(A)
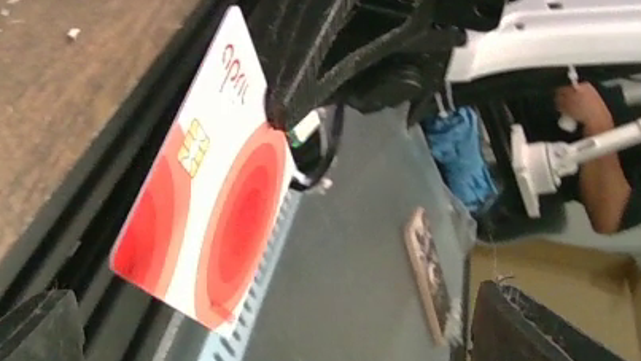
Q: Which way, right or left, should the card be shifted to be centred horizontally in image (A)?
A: right
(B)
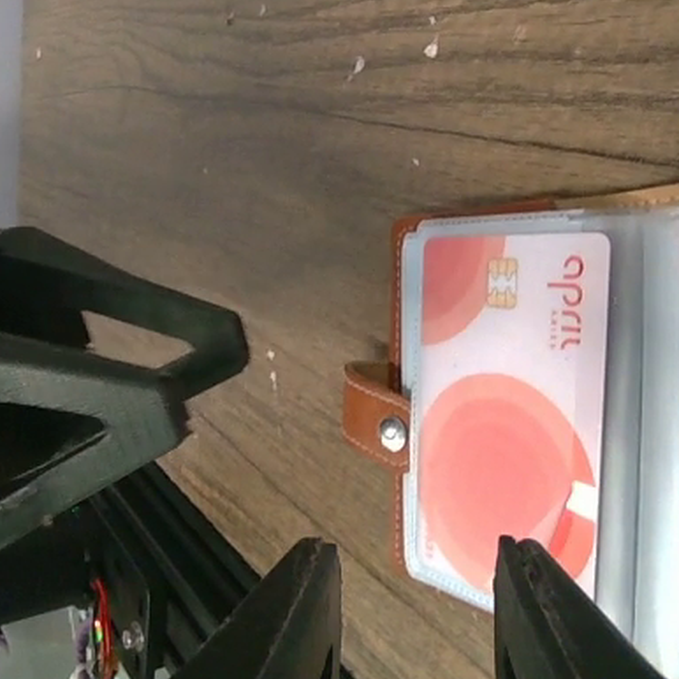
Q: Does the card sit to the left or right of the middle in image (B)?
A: right
